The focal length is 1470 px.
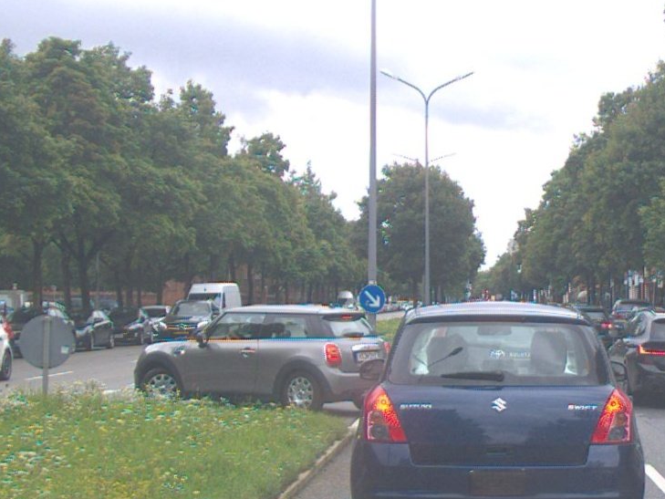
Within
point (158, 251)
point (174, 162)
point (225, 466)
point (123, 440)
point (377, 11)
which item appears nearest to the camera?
point (225, 466)

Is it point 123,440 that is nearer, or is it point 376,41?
point 123,440

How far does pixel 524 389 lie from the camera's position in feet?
26.2

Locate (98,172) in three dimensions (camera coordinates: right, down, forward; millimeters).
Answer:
(-8648, -2713, 56896)

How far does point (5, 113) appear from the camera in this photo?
4734 cm

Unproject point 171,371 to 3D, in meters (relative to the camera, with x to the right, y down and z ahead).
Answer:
(-2.22, 1.63, 21.05)

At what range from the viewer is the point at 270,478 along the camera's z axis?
35.7 ft

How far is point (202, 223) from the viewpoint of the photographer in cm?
8018

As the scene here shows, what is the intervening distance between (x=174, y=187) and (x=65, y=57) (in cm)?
804

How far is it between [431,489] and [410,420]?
391 millimetres

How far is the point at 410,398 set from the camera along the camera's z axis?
8071 mm

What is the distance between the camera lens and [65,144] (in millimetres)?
49239

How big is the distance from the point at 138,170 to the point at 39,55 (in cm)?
669

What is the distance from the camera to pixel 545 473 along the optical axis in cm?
784

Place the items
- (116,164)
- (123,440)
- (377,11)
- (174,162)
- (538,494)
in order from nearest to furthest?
(538,494), (123,440), (377,11), (116,164), (174,162)

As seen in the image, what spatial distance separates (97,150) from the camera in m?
56.4

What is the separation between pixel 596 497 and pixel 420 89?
54769mm

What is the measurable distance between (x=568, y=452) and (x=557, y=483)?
0.58 feet

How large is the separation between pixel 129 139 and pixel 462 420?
52.1 m

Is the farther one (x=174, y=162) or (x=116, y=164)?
(x=174, y=162)

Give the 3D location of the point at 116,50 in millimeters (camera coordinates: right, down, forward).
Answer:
(-9089, -8035, 64968)

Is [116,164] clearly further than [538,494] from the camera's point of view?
Yes

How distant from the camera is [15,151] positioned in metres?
47.5
